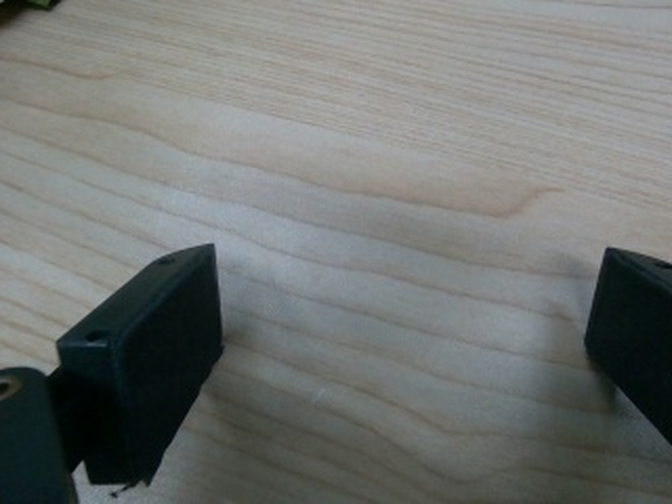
Prompt: Could you tell me how far apart the surface at (248, 106) and the surface at (299, 95) really are, in cm?
Response: 1.5

Prompt: Could you tell me how far apart the surface at (225, 40) and the surface at (372, 381) really are, in cm?
Response: 11.7

Prompt: Could you tell me how far apart the surface at (572, 89) and the surface at (43, 425) really are, in cm?
Response: 14.9

Prompt: How far from the camera would you say the surface at (572, 89) is, in cm?
Response: 13.4

Prompt: Can you tell me whether the surface at (225, 40) or the surface at (43, 425) is closer to the camera?
Response: surface at (43, 425)

Prompt: From where the camera stands, is the surface at (372, 381) or the surface at (248, 106) closer?
Response: surface at (372, 381)

Prompt: What's the distance to the surface at (299, 95) from the camera position, in cm?
Response: 13.7

Prompt: Camera-to-surface at (511, 416) range, in cm?
Response: 9.3

